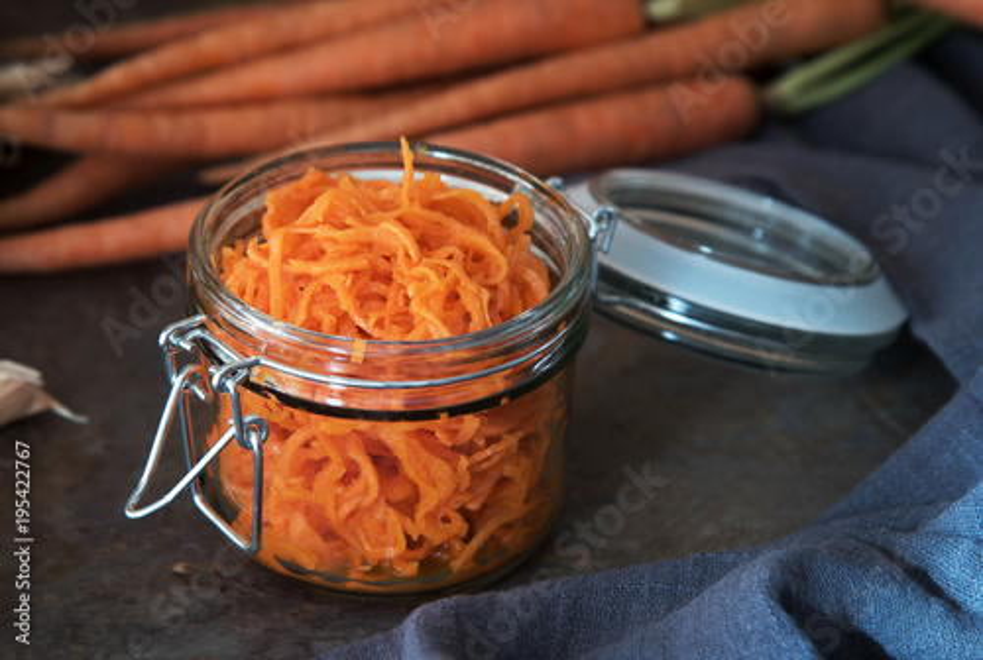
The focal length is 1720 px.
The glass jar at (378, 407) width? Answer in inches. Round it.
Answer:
approx. 4 in
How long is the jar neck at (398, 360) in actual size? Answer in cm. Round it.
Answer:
approx. 9 cm
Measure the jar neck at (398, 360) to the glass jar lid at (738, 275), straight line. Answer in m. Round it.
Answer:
approx. 0.12 m
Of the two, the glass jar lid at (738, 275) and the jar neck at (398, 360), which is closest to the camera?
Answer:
the jar neck
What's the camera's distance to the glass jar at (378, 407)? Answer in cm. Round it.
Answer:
approx. 39 cm
